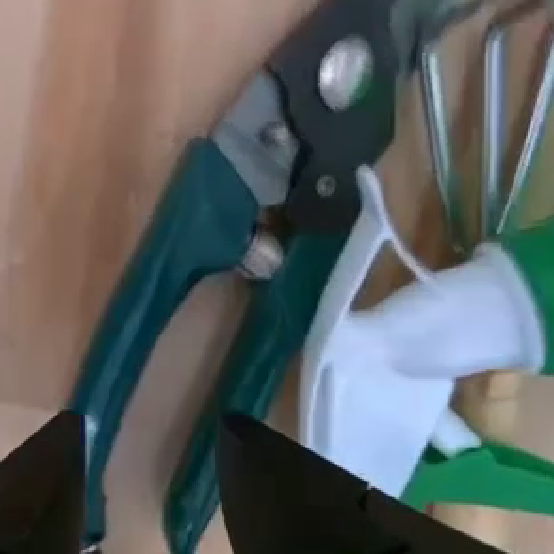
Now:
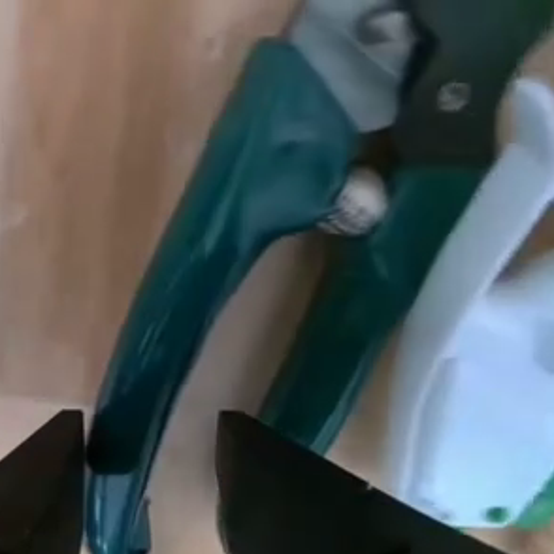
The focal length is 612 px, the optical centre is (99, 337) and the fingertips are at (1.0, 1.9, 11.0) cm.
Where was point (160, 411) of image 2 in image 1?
[112, 417]
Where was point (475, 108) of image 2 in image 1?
[340, 194]
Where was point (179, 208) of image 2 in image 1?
[134, 256]
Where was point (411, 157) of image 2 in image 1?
[299, 226]
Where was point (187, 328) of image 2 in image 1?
[135, 348]
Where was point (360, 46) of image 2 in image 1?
[262, 147]
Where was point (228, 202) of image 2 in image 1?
[167, 252]
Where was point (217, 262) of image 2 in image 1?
[158, 296]
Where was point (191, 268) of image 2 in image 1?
[139, 300]
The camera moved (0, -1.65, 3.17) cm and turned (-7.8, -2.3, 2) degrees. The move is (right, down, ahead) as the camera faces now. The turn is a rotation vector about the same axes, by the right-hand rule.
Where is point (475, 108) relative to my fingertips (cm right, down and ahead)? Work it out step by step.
Same point in image 1: (340, 194)
Lens distortion: small
Corrected for the turn = (340, 194) rotated by (7.8, 2.3, -2) degrees = (373, 90)
Parallax in x = 373 - 475 = -102 px
Pixels from centre = 373 - 99 = 274 px
Depth = (focal length · move right - pixels from centre · move ahead) / parallax = (612 · 0 - 274 · 3.17) / (-102) = (0 - 868.58) / (-102) = -868.58 / (-102) = 8.5 cm
Right of the camera = (x - centre x) · depth / focal length = (475 - 99) · 8.5 / 612 = 5.2 cm
Down from the camera = (y - centre y) · depth / focal length = (108 - 337) · 8.5 / 612 = -3.2 cm
Offset = (right, down, depth) - fingertips = (5.2, -3.2, 8.5) - (1.0, 1.9, 11.0) = (4.2, -5.1, -2.5) cm
Would closing now pinch that exact spot? no
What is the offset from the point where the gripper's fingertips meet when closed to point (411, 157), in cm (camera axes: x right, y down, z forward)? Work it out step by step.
Same point in image 1: (299, 226)
Lens distortion: small
Corrected for the turn = (299, 226) rotated by (7.8, 2.3, -2) degrees = (329, 127)
Parallax in x = 329 - 411 = -82 px
Pixels from centre = 329 - 99 = 230 px
Depth = (focal length · move right - pixels from centre · move ahead) / parallax = (612 · 0 - 230 · 3.17) / (-82) = (0 - 729.1) / (-82) = -729.1 / (-82) = 8.9 cm
Right of the camera = (x - centre x) · depth / focal length = (411 - 99) · 8.9 / 612 = 4.5 cm
Down from the camera = (y - centre y) · depth / focal length = (157 - 337) · 8.9 / 612 = -2.6 cm
Offset = (right, down, depth) - fingertips = (4.5, -2.6, 8.9) - (1.0, 1.9, 11.0) = (3.5, -4.5, -2.1) cm
Would closing now pinch that exact spot? no
